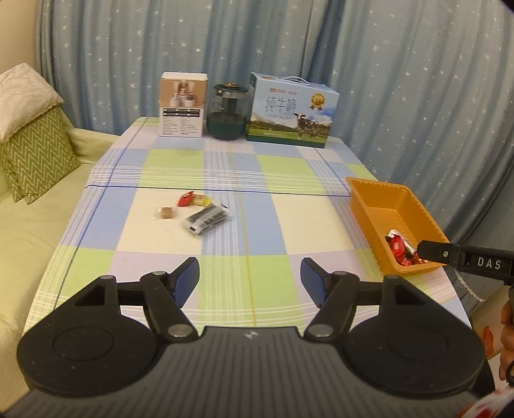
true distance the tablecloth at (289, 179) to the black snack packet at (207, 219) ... 11 inches
